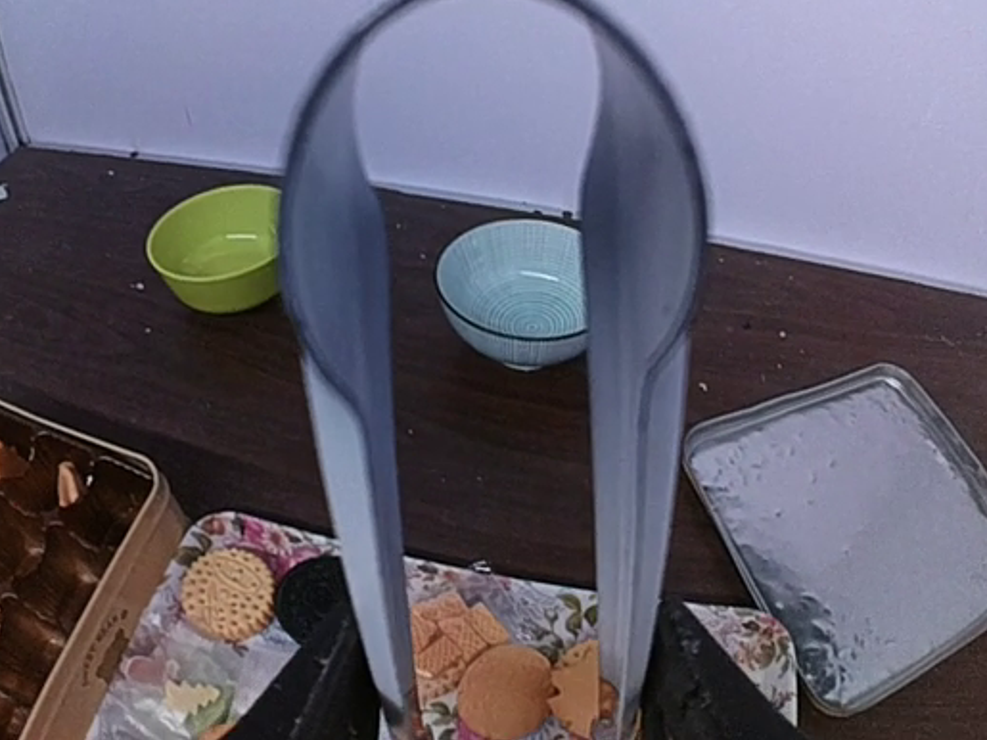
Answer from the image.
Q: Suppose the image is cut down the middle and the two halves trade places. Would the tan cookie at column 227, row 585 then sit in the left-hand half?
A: No
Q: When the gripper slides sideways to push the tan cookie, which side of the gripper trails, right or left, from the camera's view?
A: Right
